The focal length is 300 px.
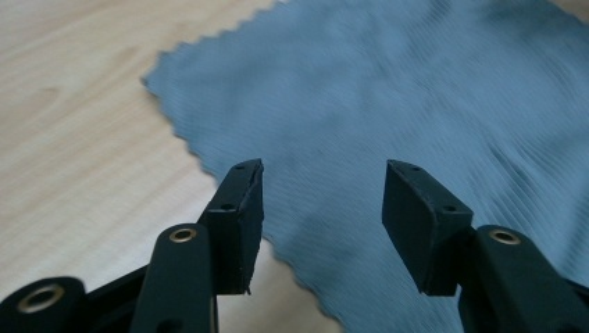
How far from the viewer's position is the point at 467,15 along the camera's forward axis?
0.196 m

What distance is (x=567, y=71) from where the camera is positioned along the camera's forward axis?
0.563ft

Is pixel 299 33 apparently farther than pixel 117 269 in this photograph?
Yes

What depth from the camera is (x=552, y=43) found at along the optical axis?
0.599 ft

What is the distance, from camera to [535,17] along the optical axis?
0.194 metres

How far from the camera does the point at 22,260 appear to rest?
125 millimetres

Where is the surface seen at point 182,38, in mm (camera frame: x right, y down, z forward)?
(-71, -82, 190)

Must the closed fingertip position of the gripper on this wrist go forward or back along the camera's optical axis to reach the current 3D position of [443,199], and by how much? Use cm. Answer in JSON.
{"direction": "back", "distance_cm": 3.9}

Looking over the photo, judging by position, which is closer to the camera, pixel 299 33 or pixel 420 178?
pixel 420 178

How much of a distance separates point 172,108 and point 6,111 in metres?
0.091

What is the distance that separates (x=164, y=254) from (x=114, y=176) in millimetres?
102

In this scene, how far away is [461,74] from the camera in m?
0.172

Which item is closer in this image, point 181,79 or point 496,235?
point 496,235

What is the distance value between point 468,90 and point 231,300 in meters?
0.161

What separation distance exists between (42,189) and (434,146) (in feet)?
0.618

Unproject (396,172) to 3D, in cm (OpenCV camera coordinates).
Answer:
(3.0, 0.2, 9.0)

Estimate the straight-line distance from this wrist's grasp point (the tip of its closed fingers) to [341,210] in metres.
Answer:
0.026

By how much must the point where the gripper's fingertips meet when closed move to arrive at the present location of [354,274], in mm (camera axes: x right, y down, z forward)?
(15, 36, 7)

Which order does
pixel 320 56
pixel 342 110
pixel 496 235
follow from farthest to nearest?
pixel 320 56, pixel 342 110, pixel 496 235

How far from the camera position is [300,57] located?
0.180m

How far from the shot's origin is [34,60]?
0.182 m

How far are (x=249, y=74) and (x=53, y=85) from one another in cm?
11.3

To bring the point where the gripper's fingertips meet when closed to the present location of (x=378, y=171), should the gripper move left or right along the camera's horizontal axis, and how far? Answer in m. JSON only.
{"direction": "right", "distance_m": 0.030}

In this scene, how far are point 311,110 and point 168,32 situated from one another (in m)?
0.111

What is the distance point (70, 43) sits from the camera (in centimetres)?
18.9

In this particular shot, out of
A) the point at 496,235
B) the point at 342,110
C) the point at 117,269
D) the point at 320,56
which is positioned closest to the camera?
the point at 496,235

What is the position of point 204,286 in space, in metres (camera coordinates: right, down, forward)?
(-0.016, 0.021, 0.053)
